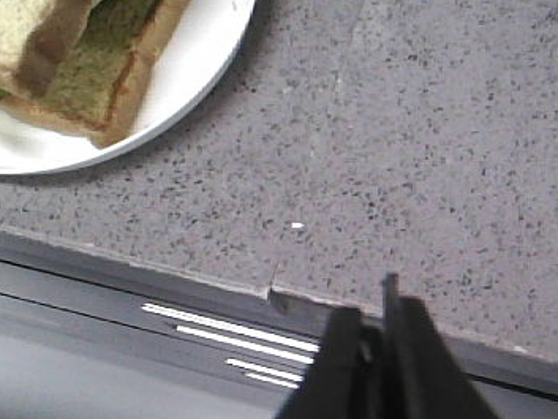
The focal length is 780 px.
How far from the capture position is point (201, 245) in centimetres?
31.3

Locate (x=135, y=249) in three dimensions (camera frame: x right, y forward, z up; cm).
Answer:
(-5.6, 31.7, -1.5)

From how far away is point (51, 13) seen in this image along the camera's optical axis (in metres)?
0.279

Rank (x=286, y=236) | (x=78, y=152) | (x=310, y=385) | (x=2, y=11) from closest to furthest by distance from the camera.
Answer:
(x=310, y=385)
(x=2, y=11)
(x=286, y=236)
(x=78, y=152)

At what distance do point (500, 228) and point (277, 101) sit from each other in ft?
0.351

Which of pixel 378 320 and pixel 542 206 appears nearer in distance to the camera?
pixel 378 320

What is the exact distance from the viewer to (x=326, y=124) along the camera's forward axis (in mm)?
321

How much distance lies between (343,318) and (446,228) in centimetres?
19.4

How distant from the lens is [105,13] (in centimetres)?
33.1

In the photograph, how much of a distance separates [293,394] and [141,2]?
27.1 cm

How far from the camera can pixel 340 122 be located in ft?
1.050

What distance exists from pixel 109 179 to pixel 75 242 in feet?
0.094

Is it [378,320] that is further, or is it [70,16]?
[70,16]

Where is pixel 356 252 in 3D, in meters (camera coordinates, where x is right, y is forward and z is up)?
(0.030, 0.300, -0.016)

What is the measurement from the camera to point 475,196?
298 millimetres

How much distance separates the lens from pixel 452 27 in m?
0.326

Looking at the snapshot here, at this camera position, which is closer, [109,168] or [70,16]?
[70,16]

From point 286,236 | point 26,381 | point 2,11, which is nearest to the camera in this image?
point 2,11

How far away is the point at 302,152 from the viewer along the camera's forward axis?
0.319 metres

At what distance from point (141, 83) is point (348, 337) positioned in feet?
0.812

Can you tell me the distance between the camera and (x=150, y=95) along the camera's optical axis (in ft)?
1.087

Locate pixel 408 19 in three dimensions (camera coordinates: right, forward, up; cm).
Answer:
(5.6, 33.1, 8.3)

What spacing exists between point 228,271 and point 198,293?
31 mm
